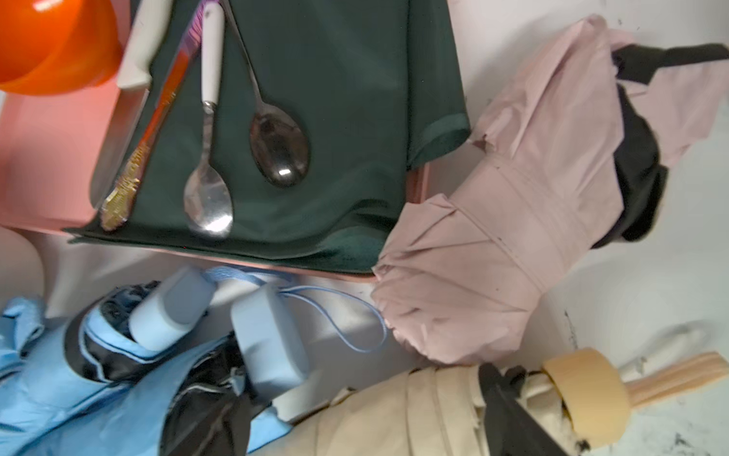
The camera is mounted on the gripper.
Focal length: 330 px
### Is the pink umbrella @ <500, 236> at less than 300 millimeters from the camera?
Yes.

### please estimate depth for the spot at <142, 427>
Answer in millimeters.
It's 160 millimeters away.

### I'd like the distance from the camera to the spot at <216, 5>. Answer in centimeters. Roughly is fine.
Somewhere near 25 centimeters.

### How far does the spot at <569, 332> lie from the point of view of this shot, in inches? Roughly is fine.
7 inches.

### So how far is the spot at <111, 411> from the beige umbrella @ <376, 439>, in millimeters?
149 millimeters

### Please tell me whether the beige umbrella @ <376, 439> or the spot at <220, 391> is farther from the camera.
The spot at <220, 391> is farther.

